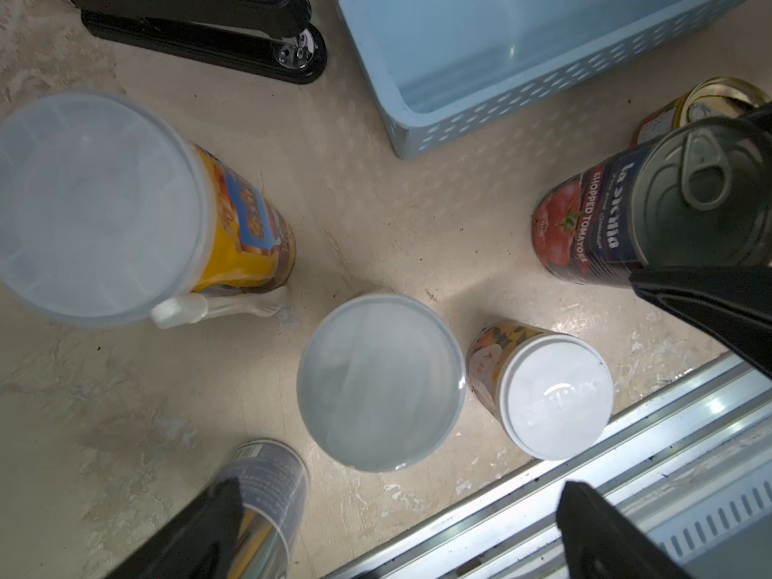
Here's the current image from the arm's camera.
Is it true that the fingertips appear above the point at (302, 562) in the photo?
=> Yes
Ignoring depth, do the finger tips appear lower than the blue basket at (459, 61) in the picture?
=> Yes
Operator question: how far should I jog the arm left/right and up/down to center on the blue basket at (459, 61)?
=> Right: 3.8 cm; up: 11.9 cm
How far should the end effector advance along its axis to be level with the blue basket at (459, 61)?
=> 22.4 cm
